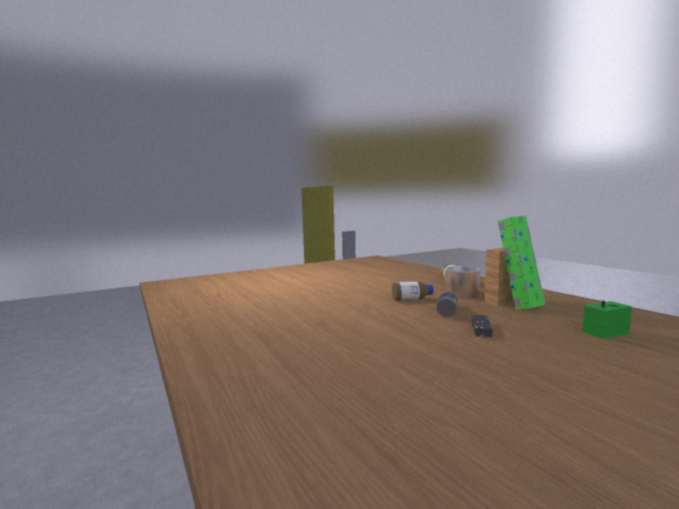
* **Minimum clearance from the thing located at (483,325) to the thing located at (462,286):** 214 mm
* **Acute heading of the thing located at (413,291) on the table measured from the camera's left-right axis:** 8 degrees
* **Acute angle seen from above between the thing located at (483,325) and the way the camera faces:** 14 degrees
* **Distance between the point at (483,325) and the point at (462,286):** 295 mm
